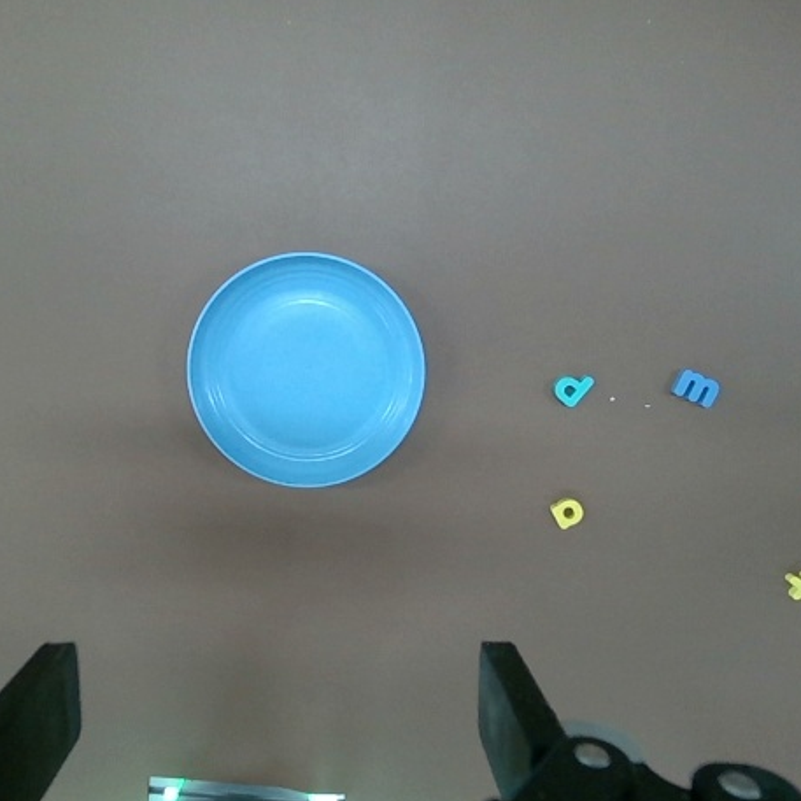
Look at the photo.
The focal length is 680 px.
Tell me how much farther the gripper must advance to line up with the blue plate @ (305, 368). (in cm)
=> 42.4
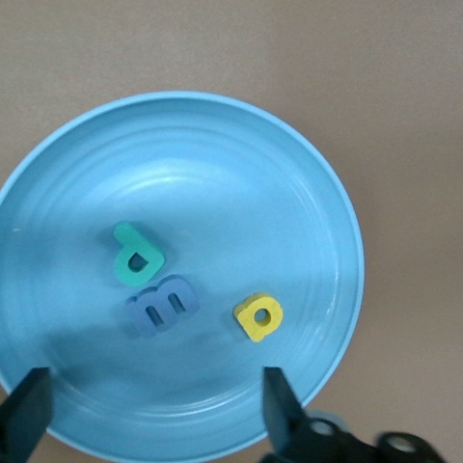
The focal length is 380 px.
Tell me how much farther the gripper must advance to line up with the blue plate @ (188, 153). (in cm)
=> 3.7
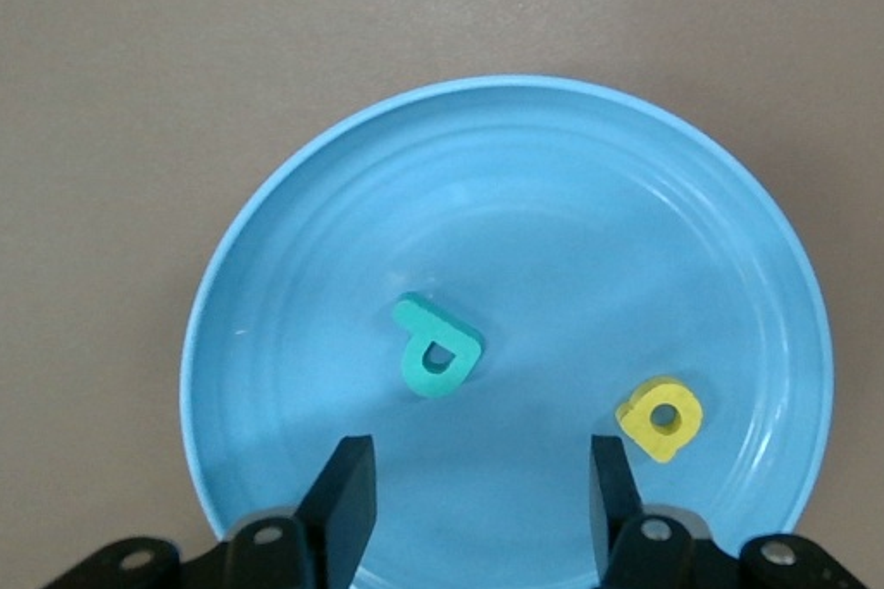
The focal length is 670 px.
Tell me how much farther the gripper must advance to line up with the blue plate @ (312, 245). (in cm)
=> 4.7
